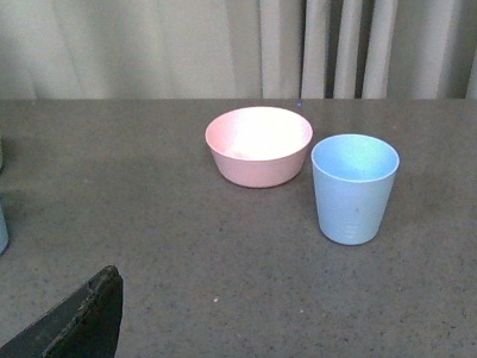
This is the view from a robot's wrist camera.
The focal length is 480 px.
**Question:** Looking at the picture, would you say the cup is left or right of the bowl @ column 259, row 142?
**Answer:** right

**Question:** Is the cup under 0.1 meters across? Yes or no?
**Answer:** yes

